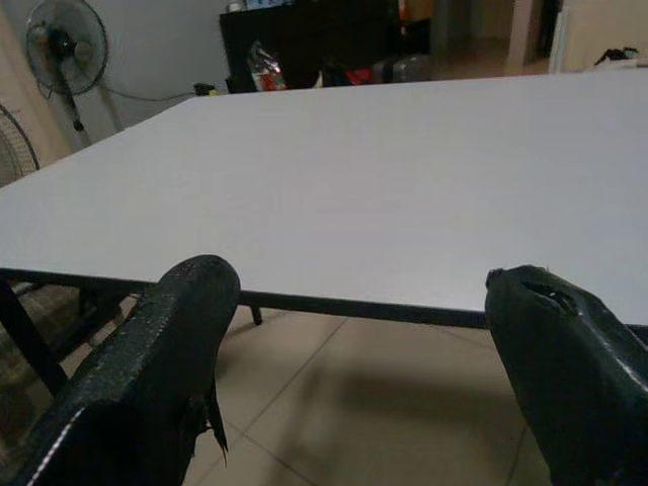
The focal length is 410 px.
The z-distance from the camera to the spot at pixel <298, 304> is 30 cm.
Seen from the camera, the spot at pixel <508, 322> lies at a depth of 9 cm.
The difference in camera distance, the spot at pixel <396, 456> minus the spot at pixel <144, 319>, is 75 cm.
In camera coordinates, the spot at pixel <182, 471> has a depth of 7 cm.
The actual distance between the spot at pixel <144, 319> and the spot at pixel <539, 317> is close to 7 cm.
